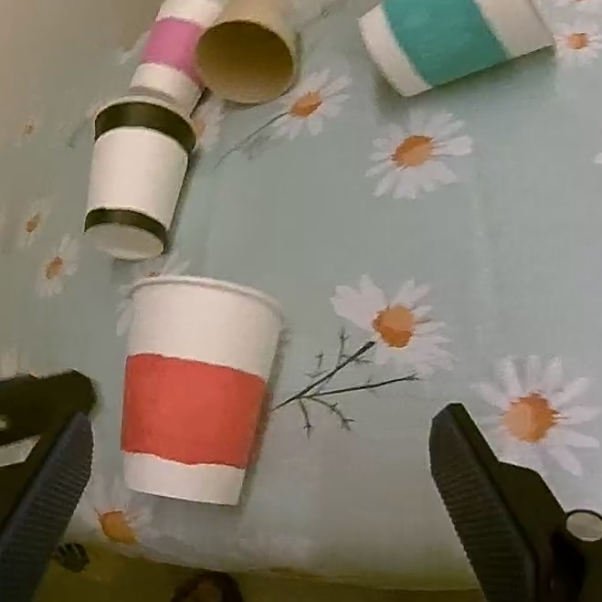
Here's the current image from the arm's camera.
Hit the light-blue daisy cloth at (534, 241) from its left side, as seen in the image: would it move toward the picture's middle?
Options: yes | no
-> no
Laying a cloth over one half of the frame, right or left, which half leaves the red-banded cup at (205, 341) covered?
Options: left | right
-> left
